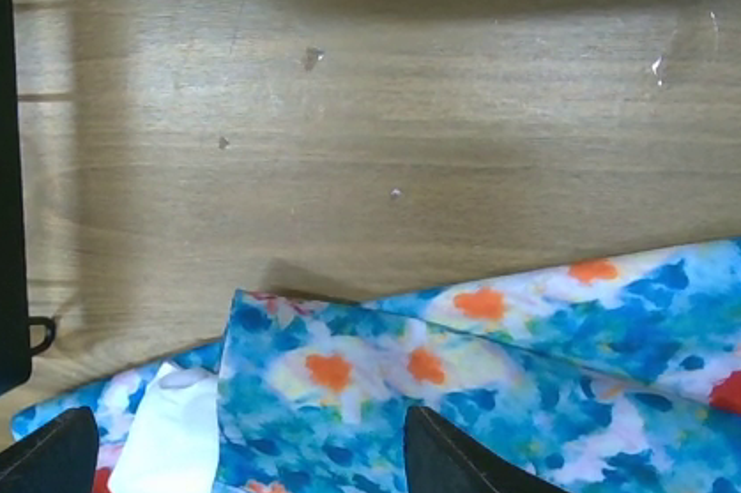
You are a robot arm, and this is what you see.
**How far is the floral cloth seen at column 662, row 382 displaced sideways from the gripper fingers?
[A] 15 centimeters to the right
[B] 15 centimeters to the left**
[A]

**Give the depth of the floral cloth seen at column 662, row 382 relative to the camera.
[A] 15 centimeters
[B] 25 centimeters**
[B]

